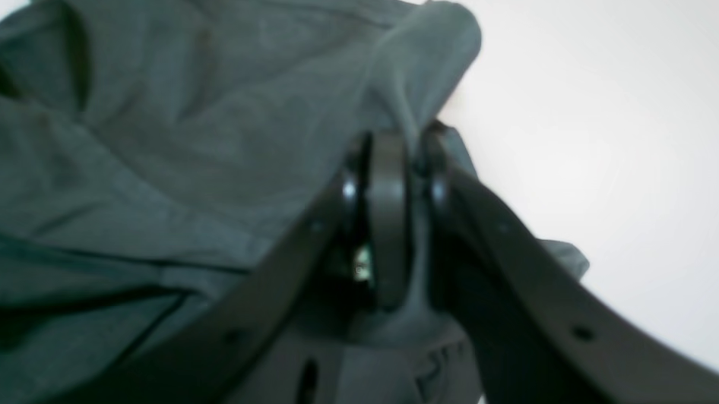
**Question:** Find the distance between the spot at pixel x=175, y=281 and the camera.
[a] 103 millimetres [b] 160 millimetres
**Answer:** b

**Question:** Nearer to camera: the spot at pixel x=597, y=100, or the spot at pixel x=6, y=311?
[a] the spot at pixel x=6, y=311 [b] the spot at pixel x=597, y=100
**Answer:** a

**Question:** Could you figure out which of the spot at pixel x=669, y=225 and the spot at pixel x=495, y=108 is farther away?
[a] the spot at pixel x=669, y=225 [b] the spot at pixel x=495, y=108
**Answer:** a

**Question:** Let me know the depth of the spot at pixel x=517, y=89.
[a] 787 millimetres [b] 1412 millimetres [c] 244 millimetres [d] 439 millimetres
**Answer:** c

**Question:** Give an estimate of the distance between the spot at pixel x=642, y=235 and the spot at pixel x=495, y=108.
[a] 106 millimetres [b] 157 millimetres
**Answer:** b

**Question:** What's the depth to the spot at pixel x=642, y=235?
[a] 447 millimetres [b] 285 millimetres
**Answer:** b

